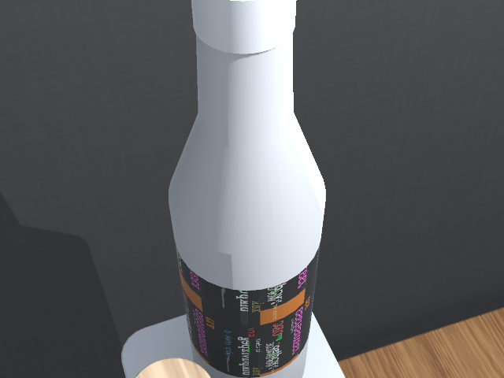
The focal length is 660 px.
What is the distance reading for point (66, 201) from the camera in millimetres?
363

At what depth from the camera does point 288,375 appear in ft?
1.049

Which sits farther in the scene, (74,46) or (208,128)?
(74,46)

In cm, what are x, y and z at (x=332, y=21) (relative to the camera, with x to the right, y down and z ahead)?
(4.1, -8.4, 33.2)

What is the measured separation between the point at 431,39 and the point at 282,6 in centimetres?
21.1

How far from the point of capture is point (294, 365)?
31.9 centimetres

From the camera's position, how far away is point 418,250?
1.758 ft

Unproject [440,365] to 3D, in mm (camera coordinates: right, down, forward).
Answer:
(172, 161, 600)

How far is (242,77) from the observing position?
19.1cm

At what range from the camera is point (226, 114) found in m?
0.203

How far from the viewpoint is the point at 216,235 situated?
231 mm

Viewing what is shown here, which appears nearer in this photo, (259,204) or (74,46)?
(259,204)

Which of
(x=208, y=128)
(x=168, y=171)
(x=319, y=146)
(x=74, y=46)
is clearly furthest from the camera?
(x=319, y=146)

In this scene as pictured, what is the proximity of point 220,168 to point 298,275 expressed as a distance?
0.201 ft

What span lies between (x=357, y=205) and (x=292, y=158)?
245mm

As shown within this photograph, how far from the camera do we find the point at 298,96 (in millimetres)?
363

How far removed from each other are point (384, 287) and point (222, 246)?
36.0cm

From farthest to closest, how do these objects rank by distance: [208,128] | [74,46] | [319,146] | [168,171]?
[319,146], [168,171], [74,46], [208,128]

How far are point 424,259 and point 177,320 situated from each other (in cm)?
25.9

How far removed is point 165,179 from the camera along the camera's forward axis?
0.377 m

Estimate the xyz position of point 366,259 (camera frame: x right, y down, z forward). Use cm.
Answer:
(9.0, 5.5, 51.8)

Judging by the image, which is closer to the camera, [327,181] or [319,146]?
[319,146]

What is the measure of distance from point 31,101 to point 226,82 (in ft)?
0.489
